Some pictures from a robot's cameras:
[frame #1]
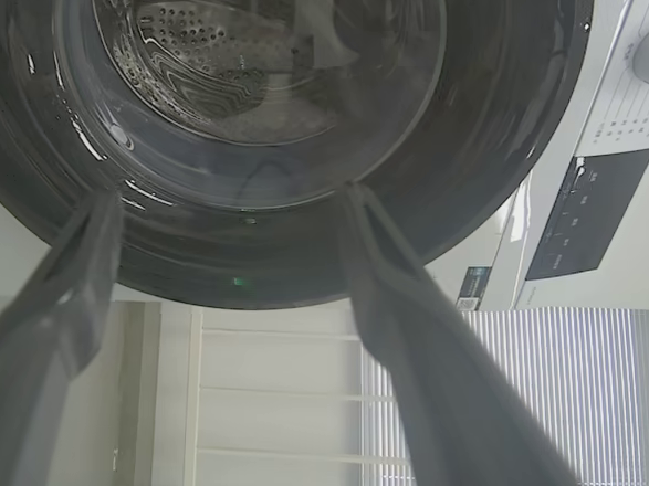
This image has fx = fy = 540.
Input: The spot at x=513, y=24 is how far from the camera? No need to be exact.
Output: It's 383 mm away.
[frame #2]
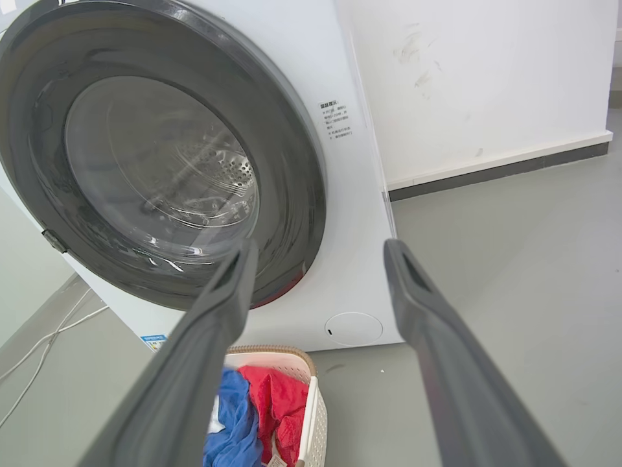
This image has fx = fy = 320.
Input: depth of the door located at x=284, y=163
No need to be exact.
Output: I'd estimate 386 mm.
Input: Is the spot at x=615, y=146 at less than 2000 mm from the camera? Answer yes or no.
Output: Yes.
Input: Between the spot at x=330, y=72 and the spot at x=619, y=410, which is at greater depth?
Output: the spot at x=619, y=410
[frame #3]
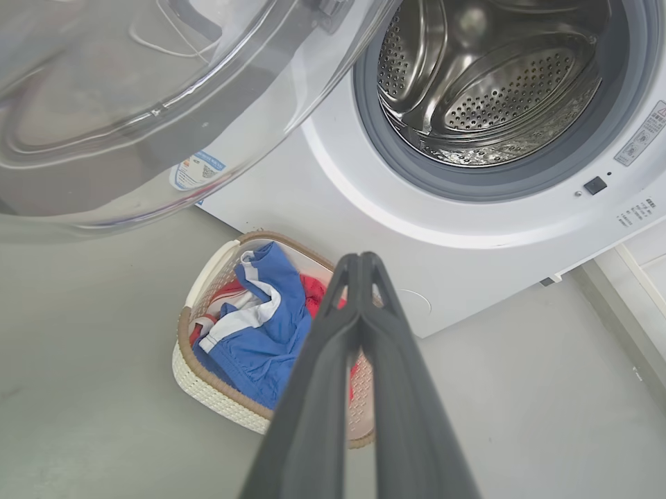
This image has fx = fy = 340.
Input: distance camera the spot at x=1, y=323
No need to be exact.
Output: About 441 mm from the camera.
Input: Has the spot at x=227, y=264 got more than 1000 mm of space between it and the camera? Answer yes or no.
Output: No.
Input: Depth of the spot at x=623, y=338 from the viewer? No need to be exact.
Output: About 1440 mm.
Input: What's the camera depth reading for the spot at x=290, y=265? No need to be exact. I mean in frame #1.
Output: About 515 mm.
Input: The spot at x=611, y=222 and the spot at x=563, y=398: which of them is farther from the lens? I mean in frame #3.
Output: It's the spot at x=563, y=398.
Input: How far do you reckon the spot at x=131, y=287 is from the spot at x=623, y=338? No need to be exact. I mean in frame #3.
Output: I'd say 1931 mm.
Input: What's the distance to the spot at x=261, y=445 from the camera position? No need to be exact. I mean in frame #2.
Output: The spot at x=261, y=445 sits about 511 mm away.
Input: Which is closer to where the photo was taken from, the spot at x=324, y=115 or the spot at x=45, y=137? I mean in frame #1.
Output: Closer: the spot at x=45, y=137
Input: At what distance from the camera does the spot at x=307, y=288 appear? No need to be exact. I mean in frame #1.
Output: 523 mm, roughly.
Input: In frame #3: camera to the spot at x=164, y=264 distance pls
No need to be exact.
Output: I'd estimate 579 mm.
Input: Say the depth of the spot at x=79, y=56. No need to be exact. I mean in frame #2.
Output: Roughly 357 mm from the viewpoint.
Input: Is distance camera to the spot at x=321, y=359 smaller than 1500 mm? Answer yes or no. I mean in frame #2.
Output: Yes.
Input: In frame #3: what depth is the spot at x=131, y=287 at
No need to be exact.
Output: Looks like 538 mm.
